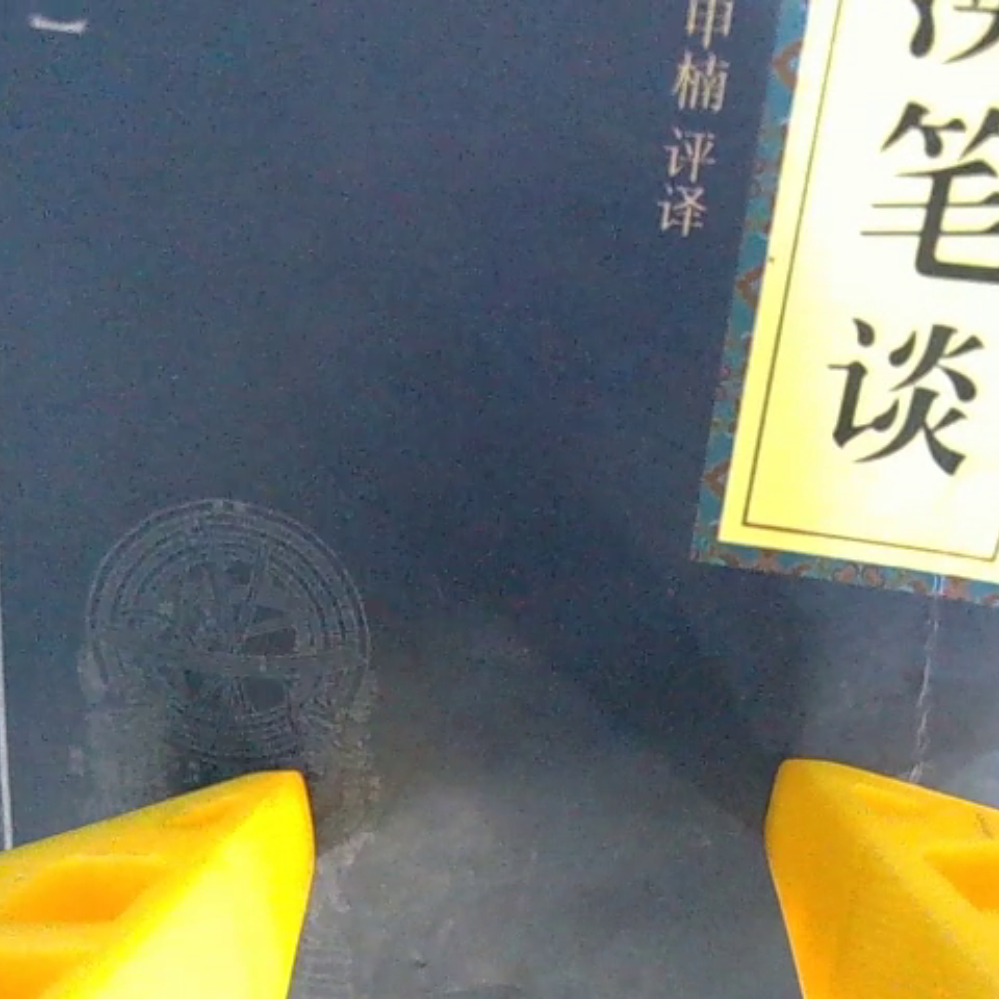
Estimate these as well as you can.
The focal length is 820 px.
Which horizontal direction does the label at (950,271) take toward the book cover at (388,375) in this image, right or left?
left
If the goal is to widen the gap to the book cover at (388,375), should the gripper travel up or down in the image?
down
